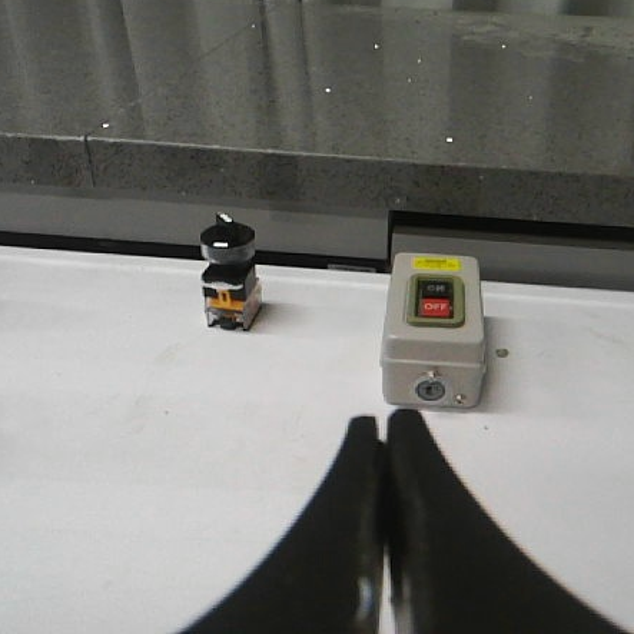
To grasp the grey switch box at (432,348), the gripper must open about 0.055 m.
